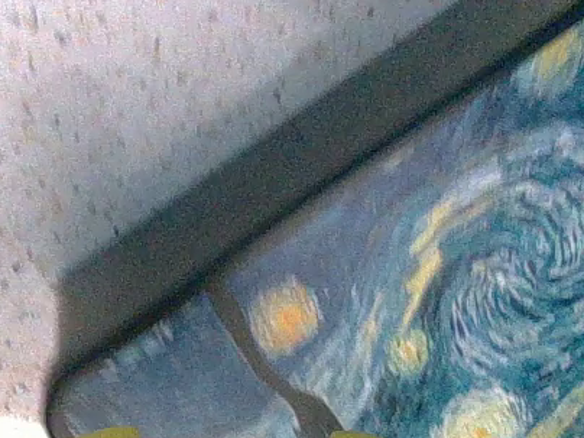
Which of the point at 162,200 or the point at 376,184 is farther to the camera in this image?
the point at 162,200

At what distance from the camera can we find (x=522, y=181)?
0.508 feet

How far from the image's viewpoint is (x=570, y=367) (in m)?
0.174

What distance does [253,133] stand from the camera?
8.25 inches

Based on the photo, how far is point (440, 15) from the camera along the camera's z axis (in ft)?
0.744

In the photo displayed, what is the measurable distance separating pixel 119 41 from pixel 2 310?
0.101 metres

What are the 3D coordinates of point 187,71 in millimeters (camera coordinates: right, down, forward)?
(-37, -51, 196)

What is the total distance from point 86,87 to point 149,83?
0.84 inches

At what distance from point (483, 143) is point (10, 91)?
14.3cm

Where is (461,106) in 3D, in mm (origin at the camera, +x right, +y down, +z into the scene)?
(42, -28, 147)

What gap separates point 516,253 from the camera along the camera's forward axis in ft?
0.522

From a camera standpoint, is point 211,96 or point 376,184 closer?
point 376,184

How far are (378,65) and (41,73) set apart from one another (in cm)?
12.1

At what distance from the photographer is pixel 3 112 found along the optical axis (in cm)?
17.5

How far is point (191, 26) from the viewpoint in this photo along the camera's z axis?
0.194 m

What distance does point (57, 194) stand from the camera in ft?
0.612

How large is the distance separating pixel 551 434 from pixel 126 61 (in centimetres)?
18.0

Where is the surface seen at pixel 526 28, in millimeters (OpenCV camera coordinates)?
(60, -49, 156)

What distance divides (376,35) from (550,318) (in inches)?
4.66

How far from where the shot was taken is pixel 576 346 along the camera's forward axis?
173 mm
